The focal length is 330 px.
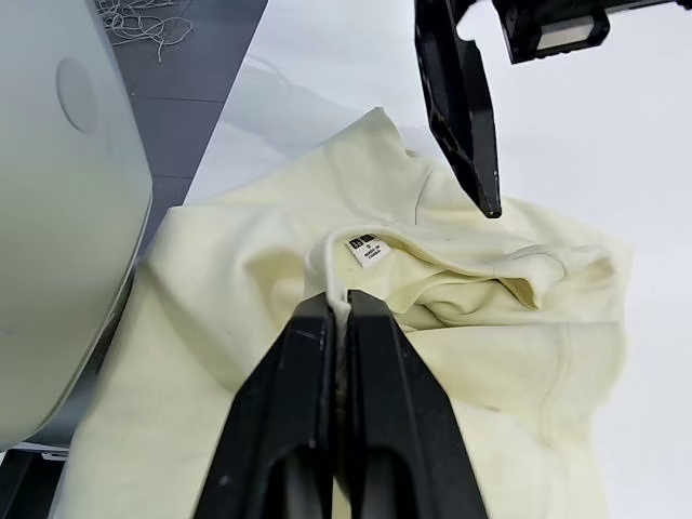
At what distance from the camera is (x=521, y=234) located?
0.186 m

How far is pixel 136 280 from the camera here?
151mm

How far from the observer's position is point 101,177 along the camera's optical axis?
0.109m

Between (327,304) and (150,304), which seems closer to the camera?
(327,304)

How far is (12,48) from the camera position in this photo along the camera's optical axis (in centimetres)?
7.3

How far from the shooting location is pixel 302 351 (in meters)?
0.067

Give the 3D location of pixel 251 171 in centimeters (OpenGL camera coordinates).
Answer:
(-6.1, 7.0, -21.6)

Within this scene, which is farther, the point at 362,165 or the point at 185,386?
the point at 362,165

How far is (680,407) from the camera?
0.497 ft

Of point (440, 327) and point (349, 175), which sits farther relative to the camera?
point (349, 175)

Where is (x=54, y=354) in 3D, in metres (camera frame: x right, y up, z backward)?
(-0.087, -0.023, -0.097)

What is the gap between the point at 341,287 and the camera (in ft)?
0.327

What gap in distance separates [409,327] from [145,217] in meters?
0.125

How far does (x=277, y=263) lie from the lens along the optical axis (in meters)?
0.143

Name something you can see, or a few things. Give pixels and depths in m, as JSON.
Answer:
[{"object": "neck label", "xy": [368, 252], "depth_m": 0.149}]

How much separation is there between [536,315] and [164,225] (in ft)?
0.582

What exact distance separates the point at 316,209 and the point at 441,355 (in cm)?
10.4

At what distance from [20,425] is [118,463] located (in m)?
0.035
